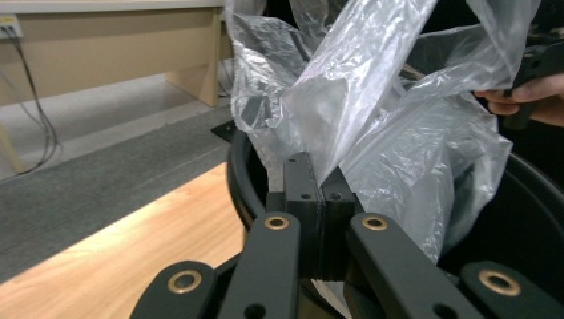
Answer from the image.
the point at 347,124 distance from lens = 10.8 cm.
proximity winner the point at 186,81 vs the point at 87,230 = The point at 87,230.
spatial distance the point at 100,25 to the point at 87,230 = 90.9 cm.
depth separation the point at 264,287 to the point at 516,77 = 20.9 cm.
viewer distance to the point at 100,25 = 130.1 cm.
the point at 28,251 observed depth = 104.6 cm.
